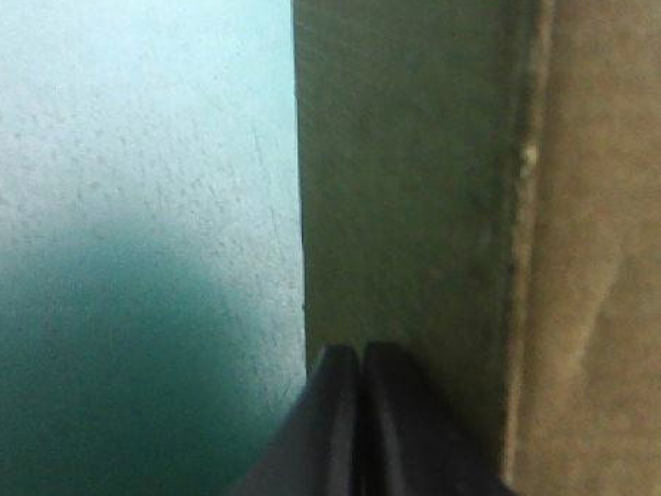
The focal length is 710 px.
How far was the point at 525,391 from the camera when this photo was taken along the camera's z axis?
9.0 centimetres

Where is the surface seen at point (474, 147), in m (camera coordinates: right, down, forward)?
(0.018, -0.012, 0.085)

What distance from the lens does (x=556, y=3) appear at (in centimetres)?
7.2

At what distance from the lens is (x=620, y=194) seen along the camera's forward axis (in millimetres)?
81

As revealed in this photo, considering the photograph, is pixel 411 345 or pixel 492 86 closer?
pixel 492 86

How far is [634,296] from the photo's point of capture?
0.087 meters

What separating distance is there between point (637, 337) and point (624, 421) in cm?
1.3

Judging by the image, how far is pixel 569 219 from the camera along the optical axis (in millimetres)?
82

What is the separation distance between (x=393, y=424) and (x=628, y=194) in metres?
0.040

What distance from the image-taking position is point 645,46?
2.94 inches

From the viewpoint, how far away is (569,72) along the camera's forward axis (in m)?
0.075

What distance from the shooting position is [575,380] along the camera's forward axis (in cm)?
9.1

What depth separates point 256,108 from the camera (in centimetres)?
42.0

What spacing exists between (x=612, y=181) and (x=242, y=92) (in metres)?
0.354

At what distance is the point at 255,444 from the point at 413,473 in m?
0.320

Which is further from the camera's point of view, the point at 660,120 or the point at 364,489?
the point at 364,489

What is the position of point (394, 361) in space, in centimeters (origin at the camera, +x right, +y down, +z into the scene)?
(1.0, 1.7, 10.8)

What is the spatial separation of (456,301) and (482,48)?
0.034 m

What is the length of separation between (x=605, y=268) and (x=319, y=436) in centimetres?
4.0

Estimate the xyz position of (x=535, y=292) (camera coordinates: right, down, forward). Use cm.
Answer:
(2.5, 0.5, 8.5)
